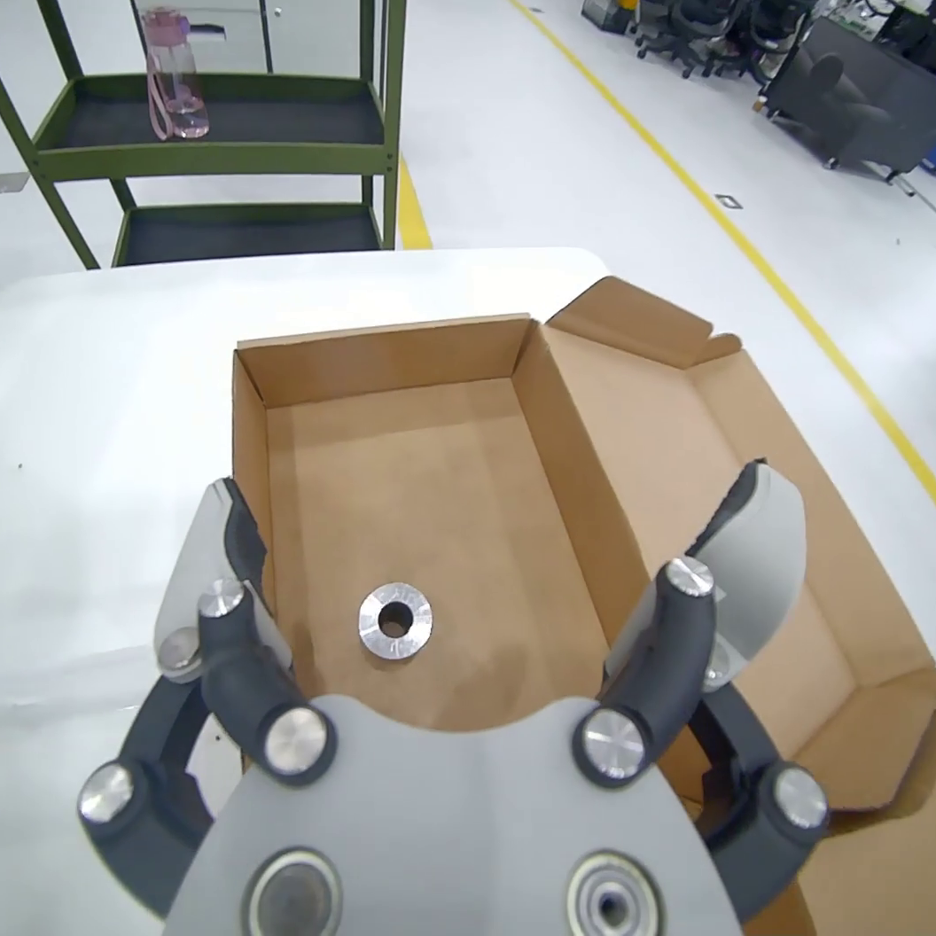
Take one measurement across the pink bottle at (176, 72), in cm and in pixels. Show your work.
True size ~ 9.4 cm
Opposite edges: (146, 78), (196, 69)
Size in the image = sqrt((196 - 146)**2 + (78 - 69)**2) = 51 px
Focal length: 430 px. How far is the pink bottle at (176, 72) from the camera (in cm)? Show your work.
Distance = focal length * true size / size in the image = 430 * 9.4 / 51 = 79.3 cm
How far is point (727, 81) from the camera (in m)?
2.895
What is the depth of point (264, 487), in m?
0.278
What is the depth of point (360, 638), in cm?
25.5
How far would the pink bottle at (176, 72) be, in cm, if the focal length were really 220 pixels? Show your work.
Distance = focal length * true size / size in the image = 220 * 9.4 / 51 = 40.5 cm
